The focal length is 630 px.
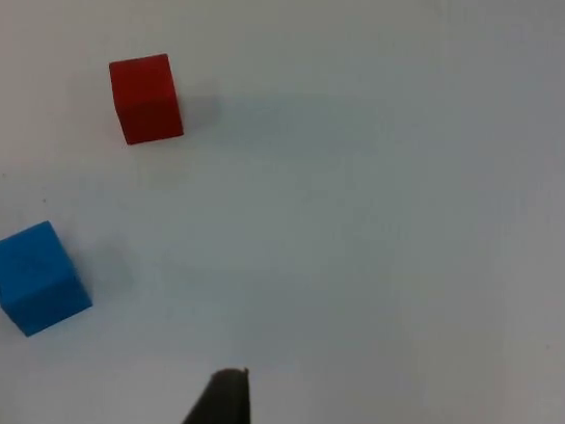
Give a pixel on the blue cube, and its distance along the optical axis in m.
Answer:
(34, 279), 0.408 m

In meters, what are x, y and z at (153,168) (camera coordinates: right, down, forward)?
(-0.105, -0.035, 0.517)

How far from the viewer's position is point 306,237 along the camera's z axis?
480 millimetres

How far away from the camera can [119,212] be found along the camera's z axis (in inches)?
19.40

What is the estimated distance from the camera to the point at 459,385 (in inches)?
16.33

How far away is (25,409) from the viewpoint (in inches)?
16.03

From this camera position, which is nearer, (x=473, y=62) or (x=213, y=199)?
(x=213, y=199)

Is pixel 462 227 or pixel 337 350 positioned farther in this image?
pixel 462 227

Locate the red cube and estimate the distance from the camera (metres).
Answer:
[145, 99], 0.498 metres

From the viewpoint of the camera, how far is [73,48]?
1.951 feet

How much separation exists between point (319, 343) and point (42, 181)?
0.846ft

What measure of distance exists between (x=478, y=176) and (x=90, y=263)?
0.309 meters

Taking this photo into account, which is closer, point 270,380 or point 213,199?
point 270,380

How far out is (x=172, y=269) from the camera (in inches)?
18.29

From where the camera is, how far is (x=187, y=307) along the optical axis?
1.468 feet

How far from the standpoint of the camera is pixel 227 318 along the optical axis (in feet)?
1.451

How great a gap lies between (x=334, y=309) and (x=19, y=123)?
31.3 centimetres

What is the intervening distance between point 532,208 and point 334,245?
156 mm

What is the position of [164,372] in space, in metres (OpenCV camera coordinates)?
(-0.079, 0.108, 0.420)
